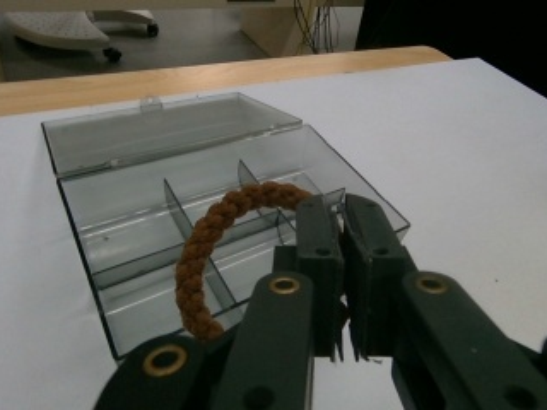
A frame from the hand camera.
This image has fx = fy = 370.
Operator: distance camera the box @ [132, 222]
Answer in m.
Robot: 0.260 metres.
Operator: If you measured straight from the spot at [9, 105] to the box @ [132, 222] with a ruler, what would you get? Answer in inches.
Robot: 8.6 inches.
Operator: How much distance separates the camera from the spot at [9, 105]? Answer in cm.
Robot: 37.0 centimetres.
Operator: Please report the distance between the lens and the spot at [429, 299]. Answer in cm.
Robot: 6.6 centimetres.
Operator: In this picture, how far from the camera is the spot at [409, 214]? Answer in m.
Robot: 0.309 metres.
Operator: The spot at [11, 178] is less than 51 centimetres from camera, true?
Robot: Yes.
